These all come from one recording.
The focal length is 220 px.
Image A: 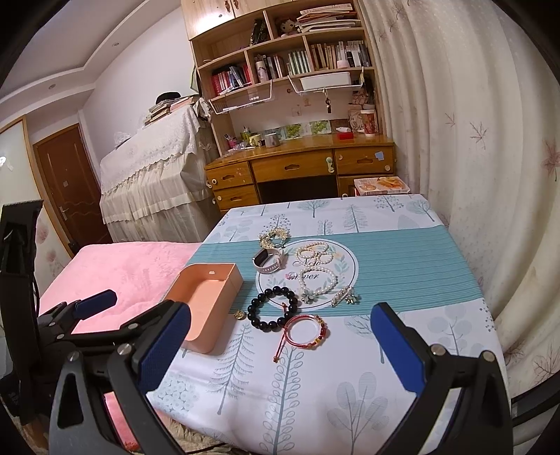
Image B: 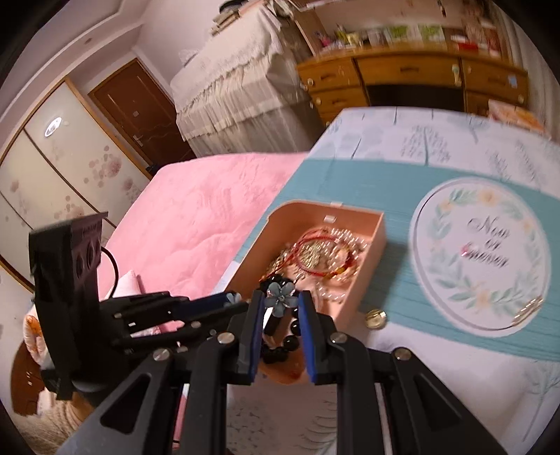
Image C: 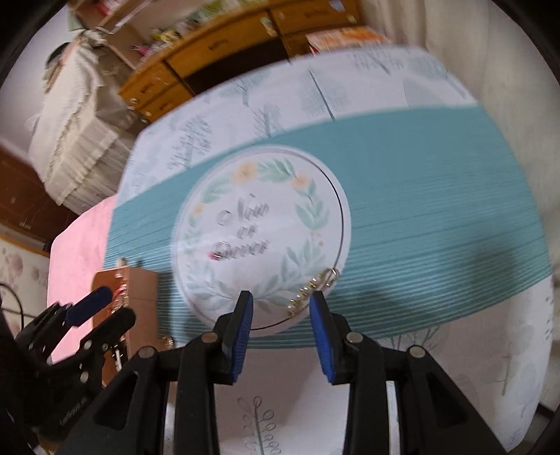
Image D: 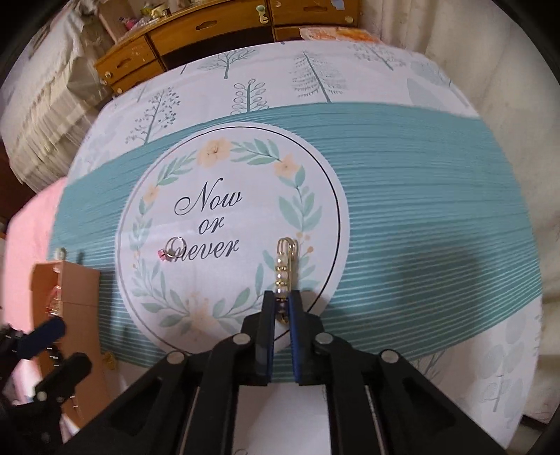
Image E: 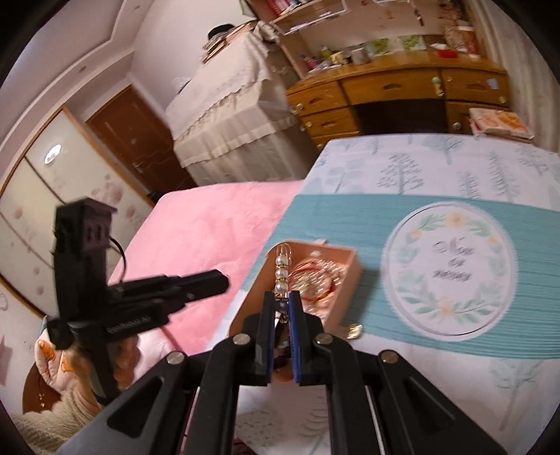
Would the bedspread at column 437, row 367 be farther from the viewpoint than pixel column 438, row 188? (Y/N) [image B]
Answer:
N
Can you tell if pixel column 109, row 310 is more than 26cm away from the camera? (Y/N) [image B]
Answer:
N
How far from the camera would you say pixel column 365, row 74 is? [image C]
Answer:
22.0cm
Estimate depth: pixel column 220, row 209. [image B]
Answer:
67.3cm
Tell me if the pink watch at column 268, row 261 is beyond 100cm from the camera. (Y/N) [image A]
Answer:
N
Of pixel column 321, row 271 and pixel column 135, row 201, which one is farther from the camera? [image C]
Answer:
pixel column 135, row 201
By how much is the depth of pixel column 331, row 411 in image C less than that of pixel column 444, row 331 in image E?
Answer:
3.6cm
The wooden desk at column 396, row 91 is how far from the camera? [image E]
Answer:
67.7cm
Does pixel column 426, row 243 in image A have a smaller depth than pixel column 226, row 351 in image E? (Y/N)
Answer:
N
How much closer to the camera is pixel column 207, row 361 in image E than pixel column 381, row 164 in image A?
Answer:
95.1cm
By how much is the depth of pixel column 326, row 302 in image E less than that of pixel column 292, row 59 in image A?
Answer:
75.2cm
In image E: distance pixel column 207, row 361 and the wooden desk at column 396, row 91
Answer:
108.0cm
